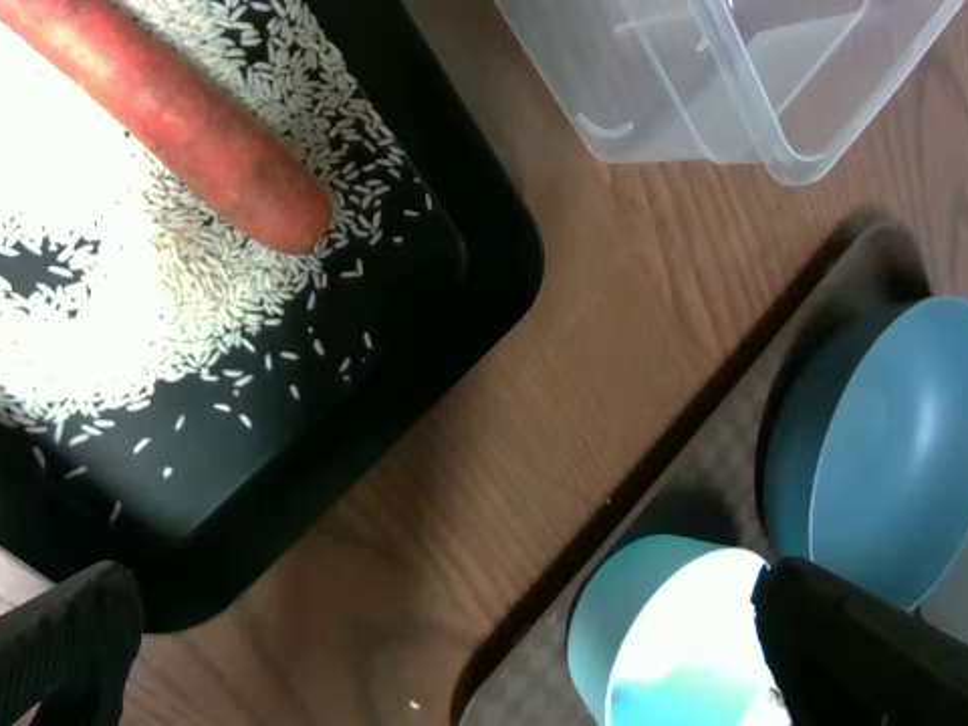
**Looking through the wrist camera, do I go up or down to face the carrot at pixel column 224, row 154 head-on?**
Up

**Give me the range from the camera to the black tray at pixel column 206, row 527. Report lengths in inches.**
9.2in

**Gripper needs to go left or right to reach the pale blue bowl at pixel column 886, row 426?**
Right

**How far past the fingertips, in the pointing direction, is the pale blue bowl at pixel column 886, row 426, in inches?**
11.8in

**How far must I translate sideways so my jaws align with the carrot, in inches?**
2.6in to the left

